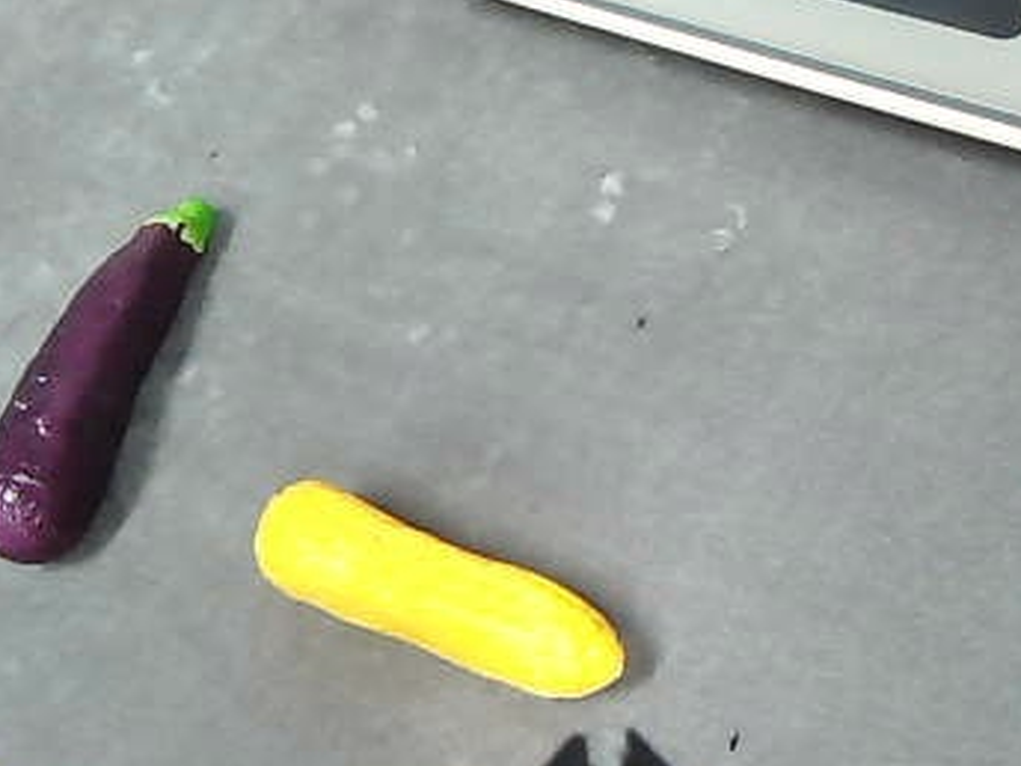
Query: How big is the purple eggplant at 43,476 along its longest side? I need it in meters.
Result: 0.142 meters
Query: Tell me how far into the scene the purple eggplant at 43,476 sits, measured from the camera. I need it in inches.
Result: 18.4 inches
